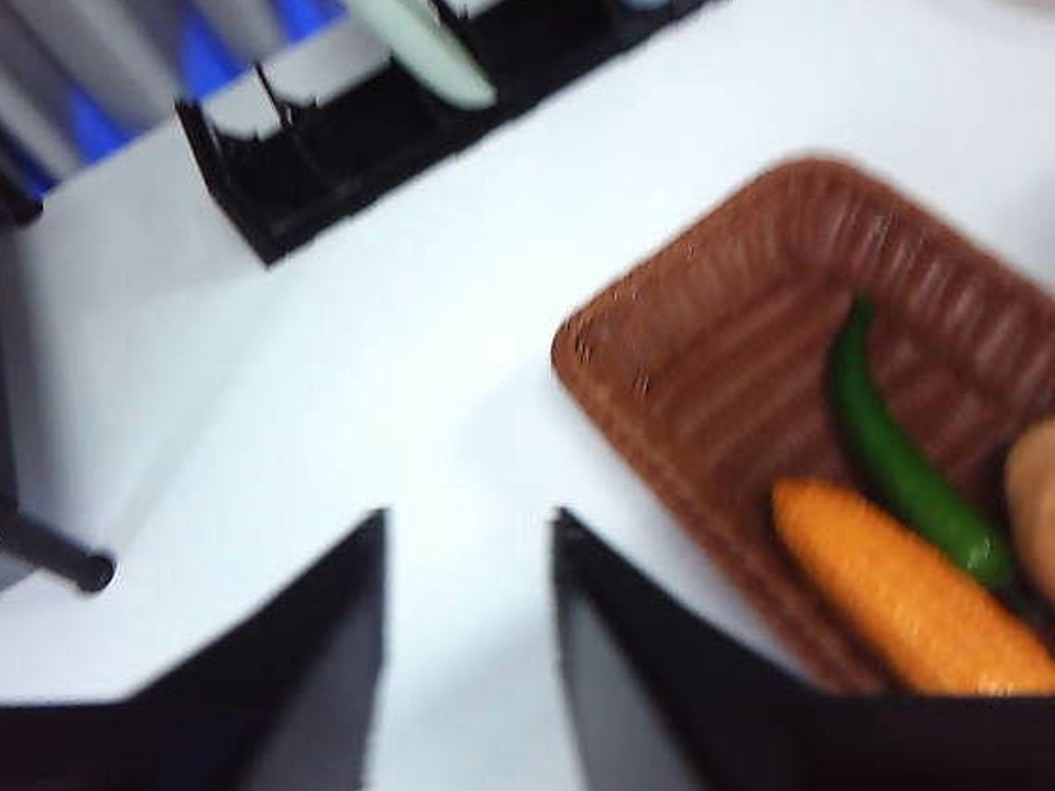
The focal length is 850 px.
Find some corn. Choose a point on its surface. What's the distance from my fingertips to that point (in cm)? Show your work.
Where the fingertips would meet: at (469, 536), depth ~ 13.3 cm
Corn: at (919, 611), depth ~ 34.1 cm
Forward = object depth - fingertip depth = 34.1 - 13.3 = 20.8 cm
Right of the fingertips ~ 17.9 cm
Down from the fingertips ~ 7.2 cm
Total distance = sqrt(forward**2 + right**2 + down**2) = sqrt(20.8**2 + 17.9**2 + 7.2**2) = 28.4 cm
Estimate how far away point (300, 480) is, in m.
0.538
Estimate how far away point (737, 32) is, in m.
0.631
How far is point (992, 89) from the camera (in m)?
0.538
